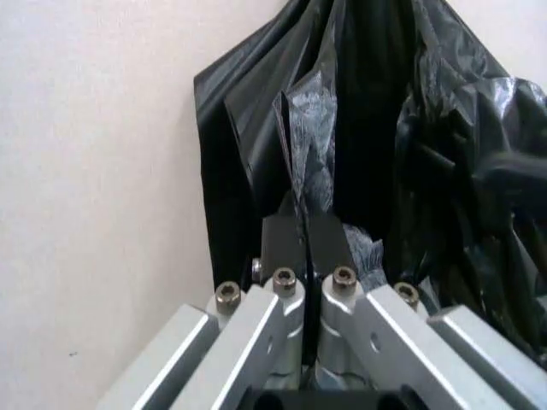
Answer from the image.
For the spot at pixel [71, 378] versus the spot at pixel [38, 149], closer to the camera is the spot at pixel [38, 149].
As the crow flies, the spot at pixel [179, 176] to the spot at pixel [38, 149] is eleven centimetres.
The depth offset of the spot at pixel [179, 176] relative to the spot at pixel [407, 143] is seven centimetres.
The spot at pixel [35, 311] is at a depth of twenty-six centimetres.
The spot at pixel [68, 203] appears at a camera distance of twenty-four centimetres.
